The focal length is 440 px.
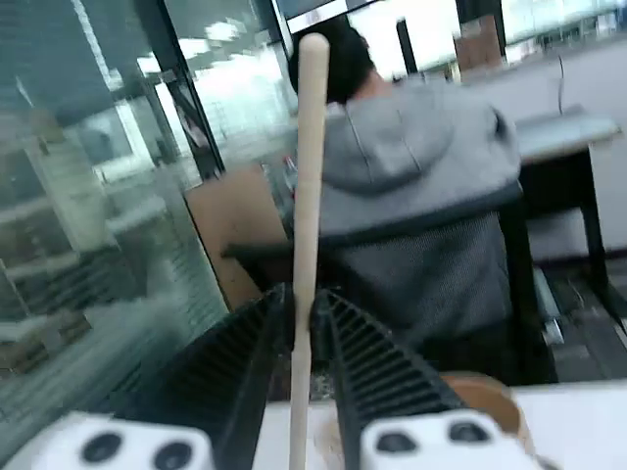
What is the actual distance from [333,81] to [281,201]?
772mm

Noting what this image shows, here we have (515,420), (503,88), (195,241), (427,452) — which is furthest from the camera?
(503,88)

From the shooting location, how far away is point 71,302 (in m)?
0.879

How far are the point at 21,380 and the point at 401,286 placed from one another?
671 millimetres

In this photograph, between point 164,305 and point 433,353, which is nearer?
point 433,353

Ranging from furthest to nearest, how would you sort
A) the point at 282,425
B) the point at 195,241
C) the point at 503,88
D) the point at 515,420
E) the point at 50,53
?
the point at 503,88 → the point at 195,241 → the point at 50,53 → the point at 282,425 → the point at 515,420

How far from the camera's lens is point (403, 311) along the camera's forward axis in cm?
77.9

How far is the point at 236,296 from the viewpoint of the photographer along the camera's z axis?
1.227 metres

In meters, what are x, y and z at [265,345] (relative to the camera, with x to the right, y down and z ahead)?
(-0.014, 0.027, 0.110)

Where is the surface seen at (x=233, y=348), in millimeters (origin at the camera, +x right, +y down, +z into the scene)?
(-21, 27, 105)

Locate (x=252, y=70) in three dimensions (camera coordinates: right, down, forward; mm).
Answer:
(-307, -721, 1929)

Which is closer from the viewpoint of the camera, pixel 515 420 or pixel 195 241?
pixel 515 420

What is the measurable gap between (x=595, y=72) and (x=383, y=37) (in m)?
0.899

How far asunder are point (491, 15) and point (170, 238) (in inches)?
64.64

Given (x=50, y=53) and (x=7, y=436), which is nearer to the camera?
(x=7, y=436)

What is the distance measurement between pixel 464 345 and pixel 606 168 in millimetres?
1585

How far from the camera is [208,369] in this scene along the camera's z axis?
97 millimetres

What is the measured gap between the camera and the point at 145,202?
1.109 metres

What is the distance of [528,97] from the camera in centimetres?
190.0

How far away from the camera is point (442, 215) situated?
0.586 m

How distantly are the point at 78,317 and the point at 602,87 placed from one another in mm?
2035

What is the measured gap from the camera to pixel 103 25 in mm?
1150

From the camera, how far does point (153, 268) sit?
108.0cm
